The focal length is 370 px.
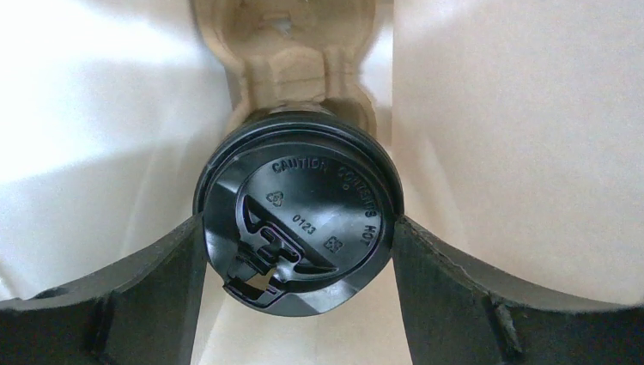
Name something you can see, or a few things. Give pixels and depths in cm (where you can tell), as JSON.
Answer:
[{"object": "black lidded coffee cup", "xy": [299, 219], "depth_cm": 14.7}, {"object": "pulp carrier", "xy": [303, 34]}]

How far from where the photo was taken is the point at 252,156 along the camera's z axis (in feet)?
0.441

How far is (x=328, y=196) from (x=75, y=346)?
98 millimetres

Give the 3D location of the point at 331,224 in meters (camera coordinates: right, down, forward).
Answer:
(0.004, 0.017, 0.148)

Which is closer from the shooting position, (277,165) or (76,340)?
(76,340)

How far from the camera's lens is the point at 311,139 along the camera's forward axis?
0.442ft

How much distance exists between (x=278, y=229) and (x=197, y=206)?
0.033 m

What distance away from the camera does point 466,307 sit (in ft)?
0.267

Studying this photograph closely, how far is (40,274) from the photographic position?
25.2cm

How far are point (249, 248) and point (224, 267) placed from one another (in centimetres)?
1.4

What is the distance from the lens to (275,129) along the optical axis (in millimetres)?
136

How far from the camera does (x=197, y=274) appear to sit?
0.406 feet

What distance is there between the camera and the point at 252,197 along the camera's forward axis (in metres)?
0.143

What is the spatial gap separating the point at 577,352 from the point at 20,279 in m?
0.315

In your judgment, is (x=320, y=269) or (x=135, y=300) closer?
(x=135, y=300)

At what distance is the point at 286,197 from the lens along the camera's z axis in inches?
5.64

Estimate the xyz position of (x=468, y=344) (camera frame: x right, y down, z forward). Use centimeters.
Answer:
(3.1, 3.5, 8.1)

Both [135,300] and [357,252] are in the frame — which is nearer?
[135,300]
